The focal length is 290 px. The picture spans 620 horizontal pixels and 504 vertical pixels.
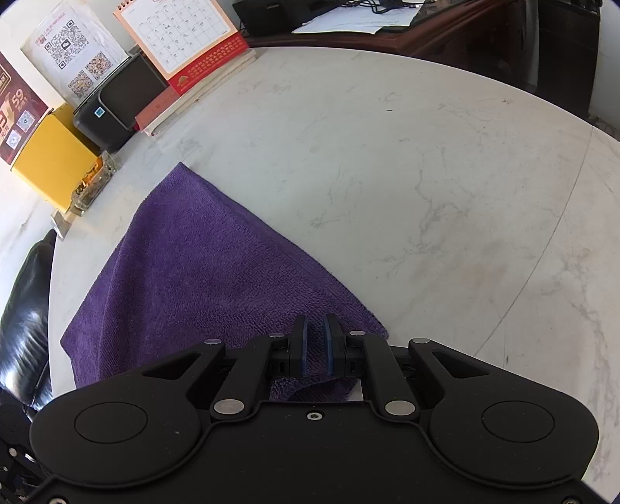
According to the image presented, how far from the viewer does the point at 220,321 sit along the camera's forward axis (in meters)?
0.198

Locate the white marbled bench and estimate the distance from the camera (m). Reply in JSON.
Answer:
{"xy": [426, 194], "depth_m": 0.191}

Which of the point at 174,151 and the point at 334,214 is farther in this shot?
the point at 174,151

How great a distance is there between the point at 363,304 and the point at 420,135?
15.2 cm

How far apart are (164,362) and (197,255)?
18.2 centimetres

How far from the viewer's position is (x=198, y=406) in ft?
0.207

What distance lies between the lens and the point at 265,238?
0.220 m

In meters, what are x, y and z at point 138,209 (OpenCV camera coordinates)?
(-0.224, -0.062, 0.315)

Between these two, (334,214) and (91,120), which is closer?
(334,214)

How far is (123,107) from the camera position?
1.650ft

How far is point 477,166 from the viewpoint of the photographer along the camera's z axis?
0.184 m

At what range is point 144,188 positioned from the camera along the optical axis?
1.225 ft

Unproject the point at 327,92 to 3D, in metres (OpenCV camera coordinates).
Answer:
(0.014, -0.197, 0.302)

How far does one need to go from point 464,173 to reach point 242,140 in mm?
247

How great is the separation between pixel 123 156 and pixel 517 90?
71.0cm

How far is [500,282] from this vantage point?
0.145m

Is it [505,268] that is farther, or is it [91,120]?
[91,120]

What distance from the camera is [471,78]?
0.231 meters
